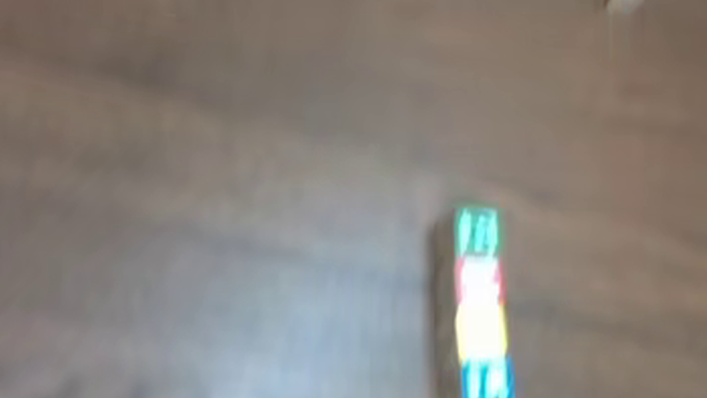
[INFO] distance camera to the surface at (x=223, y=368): 35.9 centimetres.
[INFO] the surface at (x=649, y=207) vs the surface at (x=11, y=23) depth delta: 7.7 centimetres.
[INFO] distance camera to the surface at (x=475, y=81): 47.2 centimetres.
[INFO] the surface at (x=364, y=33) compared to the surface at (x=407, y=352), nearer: The surface at (x=407, y=352).
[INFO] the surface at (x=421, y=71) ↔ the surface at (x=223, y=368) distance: 23.8 centimetres.
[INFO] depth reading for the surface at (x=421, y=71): 46.2 centimetres.
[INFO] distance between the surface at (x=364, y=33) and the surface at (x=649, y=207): 24.6 centimetres.
